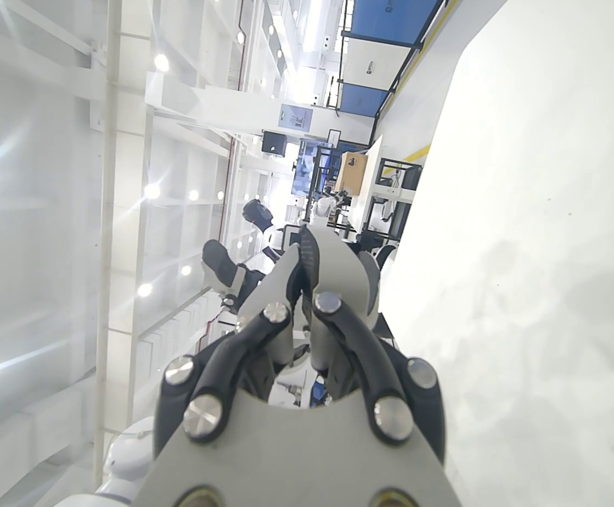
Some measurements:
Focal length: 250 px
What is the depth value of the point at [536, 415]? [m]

Depth: 0.19 metres.

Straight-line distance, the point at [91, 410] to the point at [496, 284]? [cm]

approx 496 centimetres

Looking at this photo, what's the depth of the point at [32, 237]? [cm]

Close to 256 centimetres.

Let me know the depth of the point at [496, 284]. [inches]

Maybe 10 inches.

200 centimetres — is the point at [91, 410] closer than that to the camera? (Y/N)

N

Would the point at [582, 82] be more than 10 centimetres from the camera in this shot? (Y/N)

Y

